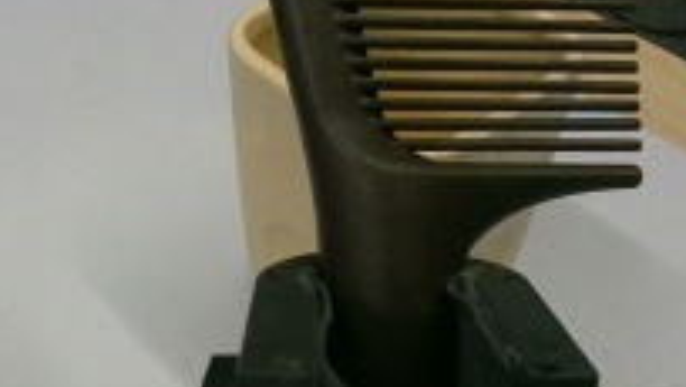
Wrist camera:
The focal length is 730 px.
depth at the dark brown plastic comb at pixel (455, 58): 99 mm
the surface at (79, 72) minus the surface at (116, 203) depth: 62 mm
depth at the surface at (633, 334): 273 mm
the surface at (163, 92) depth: 364 mm
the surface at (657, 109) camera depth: 400 mm
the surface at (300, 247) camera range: 235 mm
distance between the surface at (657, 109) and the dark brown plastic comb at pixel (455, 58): 339 mm
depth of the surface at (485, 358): 81 mm
